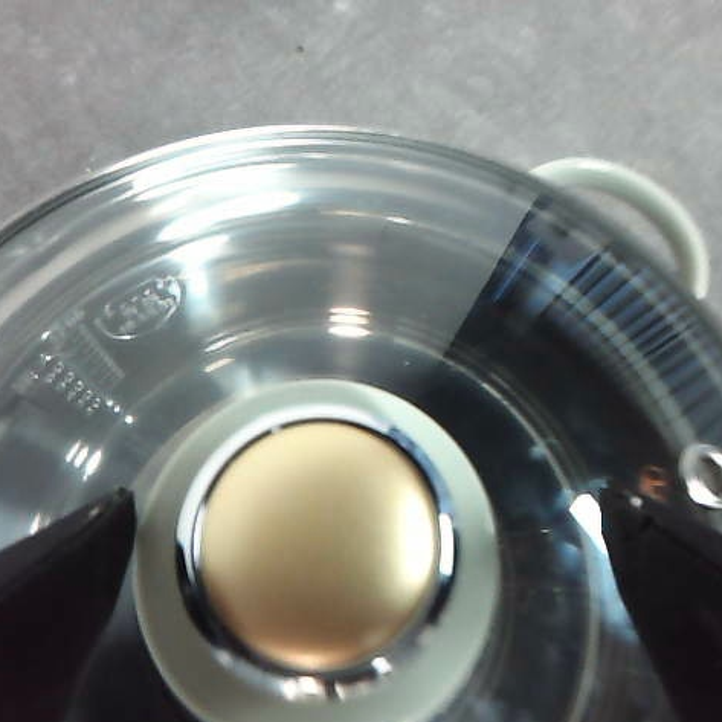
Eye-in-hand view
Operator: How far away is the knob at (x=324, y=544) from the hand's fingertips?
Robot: About 23 mm.
